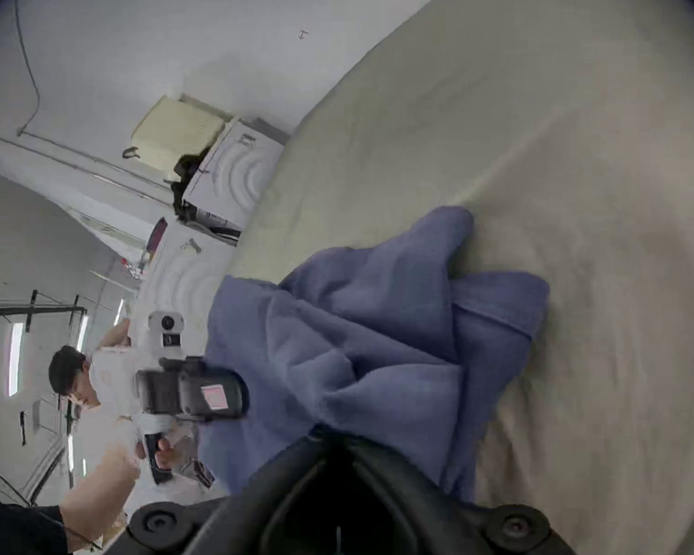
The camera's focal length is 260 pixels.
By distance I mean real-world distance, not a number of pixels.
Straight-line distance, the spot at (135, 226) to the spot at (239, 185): 56.2 in.
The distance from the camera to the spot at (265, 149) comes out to 50.2 in.
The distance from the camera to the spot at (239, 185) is 46.2 in.
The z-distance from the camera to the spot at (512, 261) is 3.7 in.
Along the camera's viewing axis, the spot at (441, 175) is 5.9 in out.
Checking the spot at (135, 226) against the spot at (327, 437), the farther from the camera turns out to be the spot at (135, 226).
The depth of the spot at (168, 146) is 42.0 in.
